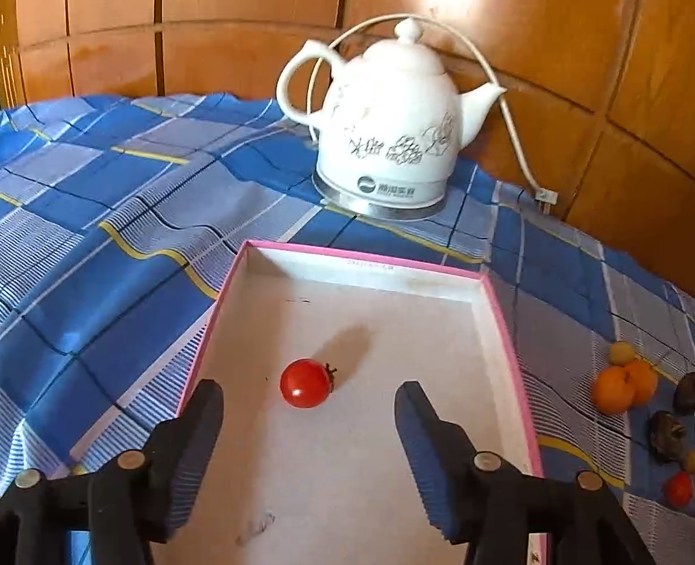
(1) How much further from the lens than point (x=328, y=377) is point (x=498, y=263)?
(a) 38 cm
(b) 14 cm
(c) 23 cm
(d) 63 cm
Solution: b
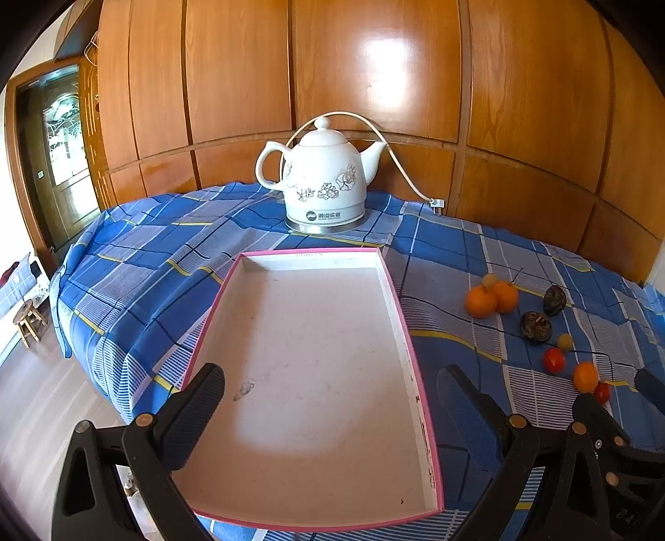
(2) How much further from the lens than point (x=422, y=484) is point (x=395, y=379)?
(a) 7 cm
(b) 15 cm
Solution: a
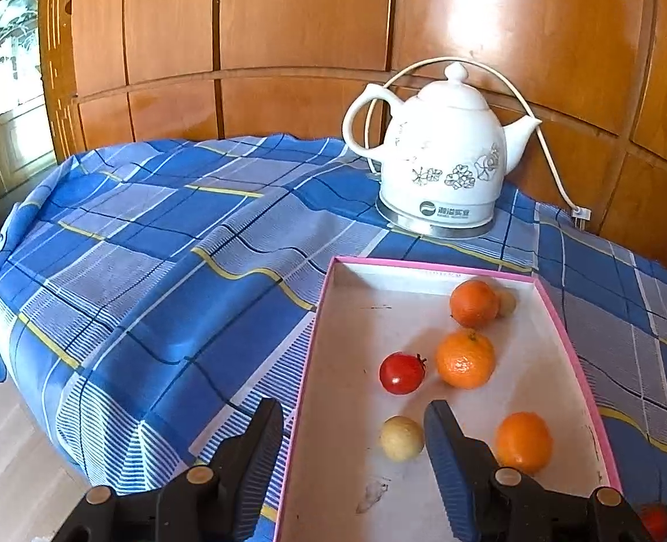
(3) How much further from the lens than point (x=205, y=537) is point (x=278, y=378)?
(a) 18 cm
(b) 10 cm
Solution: a
